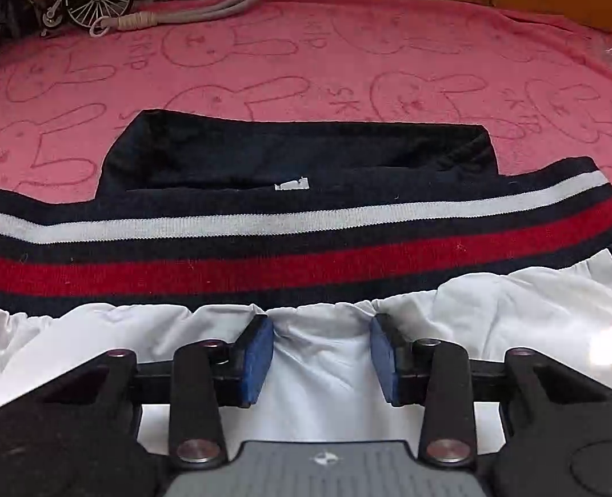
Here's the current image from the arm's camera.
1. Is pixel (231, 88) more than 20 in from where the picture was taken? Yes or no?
No.
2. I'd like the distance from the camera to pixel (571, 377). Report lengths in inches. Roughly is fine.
3 in.
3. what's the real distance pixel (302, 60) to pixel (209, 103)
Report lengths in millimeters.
75 mm.
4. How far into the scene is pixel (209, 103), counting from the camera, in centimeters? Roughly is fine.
25 cm.
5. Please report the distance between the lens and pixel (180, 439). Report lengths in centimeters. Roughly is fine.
6 cm.
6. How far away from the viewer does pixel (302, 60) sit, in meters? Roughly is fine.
0.27 m.
